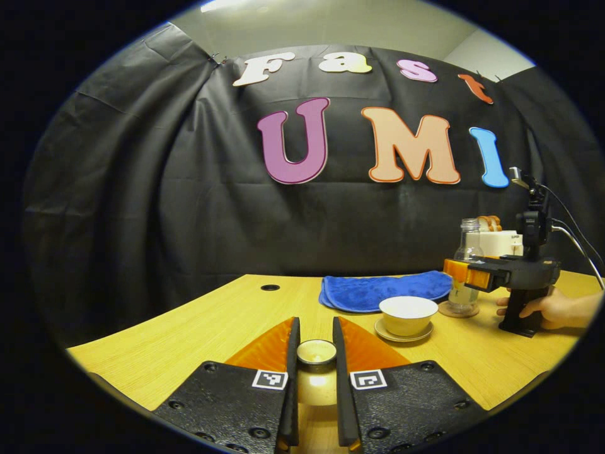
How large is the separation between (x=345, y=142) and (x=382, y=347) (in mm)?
641

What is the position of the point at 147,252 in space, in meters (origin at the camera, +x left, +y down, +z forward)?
(0.509, 0.089, 0.509)

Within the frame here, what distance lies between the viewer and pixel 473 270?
0.193 meters

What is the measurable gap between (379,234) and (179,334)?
59.8 cm

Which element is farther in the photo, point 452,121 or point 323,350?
point 452,121

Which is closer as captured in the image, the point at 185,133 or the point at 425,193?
the point at 425,193

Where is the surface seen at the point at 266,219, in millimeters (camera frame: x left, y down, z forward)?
(124, -29, 689)

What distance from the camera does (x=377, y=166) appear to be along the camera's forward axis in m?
0.558

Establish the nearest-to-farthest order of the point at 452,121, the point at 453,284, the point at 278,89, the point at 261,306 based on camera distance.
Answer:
the point at 453,284 → the point at 261,306 → the point at 452,121 → the point at 278,89

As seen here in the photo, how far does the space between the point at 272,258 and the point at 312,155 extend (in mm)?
412

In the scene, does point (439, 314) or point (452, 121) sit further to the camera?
point (452, 121)

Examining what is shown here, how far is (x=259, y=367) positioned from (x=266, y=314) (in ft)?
0.970

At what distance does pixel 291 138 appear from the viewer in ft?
2.001

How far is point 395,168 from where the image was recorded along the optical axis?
549 mm

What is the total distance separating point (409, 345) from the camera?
200 millimetres

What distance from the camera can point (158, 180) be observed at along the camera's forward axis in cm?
53.2

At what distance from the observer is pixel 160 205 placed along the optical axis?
543 millimetres

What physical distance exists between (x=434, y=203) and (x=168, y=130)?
3.208 ft

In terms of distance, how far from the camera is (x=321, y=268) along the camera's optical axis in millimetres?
674

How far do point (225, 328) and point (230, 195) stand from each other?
534mm

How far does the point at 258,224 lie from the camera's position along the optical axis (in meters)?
0.691

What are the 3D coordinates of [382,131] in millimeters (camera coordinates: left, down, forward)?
(-252, -352, 544)

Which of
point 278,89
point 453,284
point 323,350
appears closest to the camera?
point 323,350
